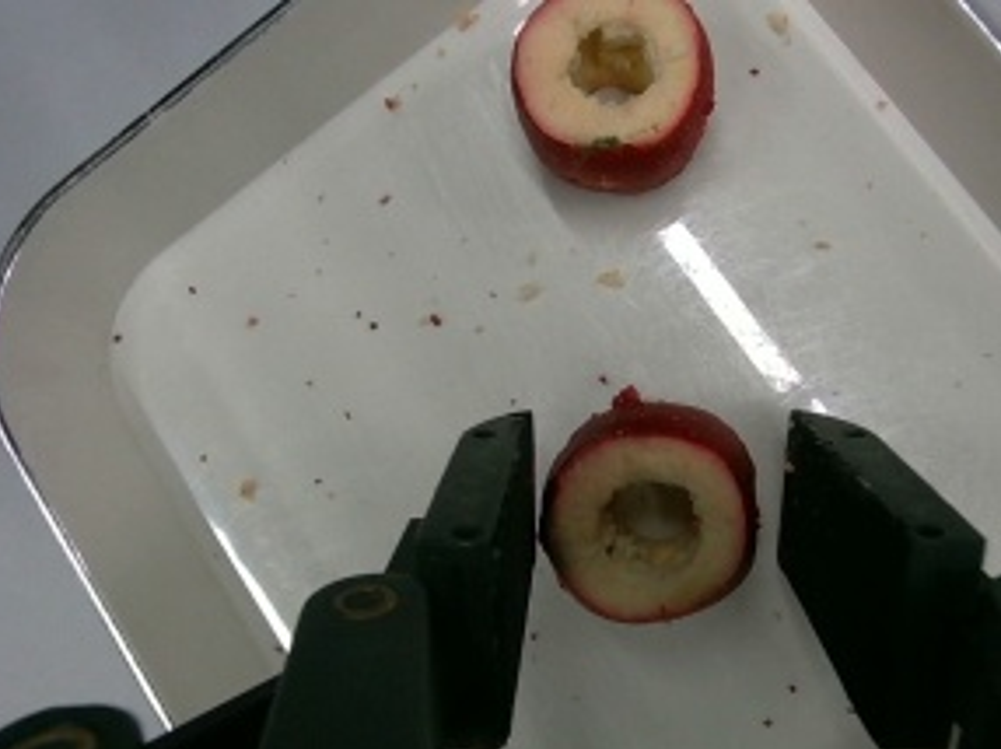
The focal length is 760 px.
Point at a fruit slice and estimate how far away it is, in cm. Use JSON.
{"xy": [614, 57], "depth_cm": 10.8}
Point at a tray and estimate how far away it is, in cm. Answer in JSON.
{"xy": [313, 281], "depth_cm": 12.9}
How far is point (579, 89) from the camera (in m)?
0.107
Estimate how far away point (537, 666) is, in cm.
11.9
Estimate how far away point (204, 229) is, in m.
0.132
